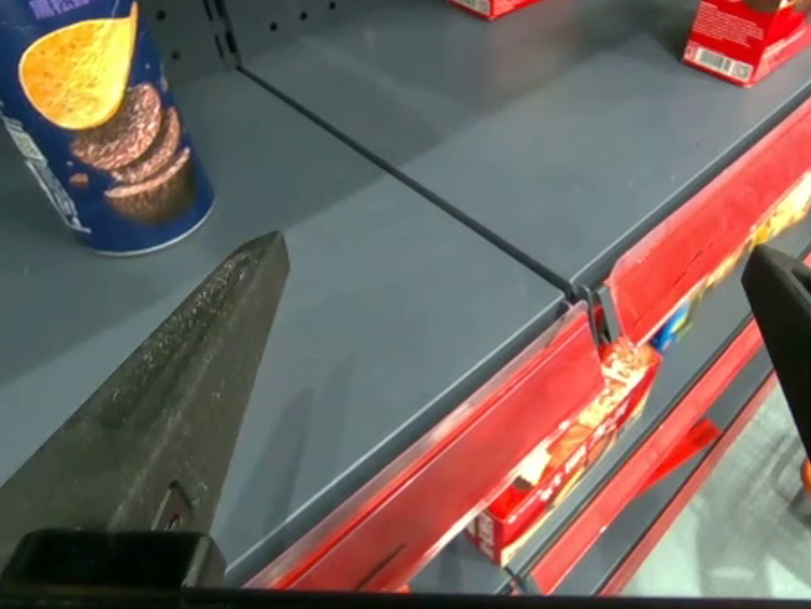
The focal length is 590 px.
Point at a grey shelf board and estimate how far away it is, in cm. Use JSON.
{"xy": [415, 309], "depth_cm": 25.5}
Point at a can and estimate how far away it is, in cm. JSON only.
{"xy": [38, 17], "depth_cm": 20.2}
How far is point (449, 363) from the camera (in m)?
0.23
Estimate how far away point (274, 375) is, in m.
0.23
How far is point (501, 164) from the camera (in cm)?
32.1
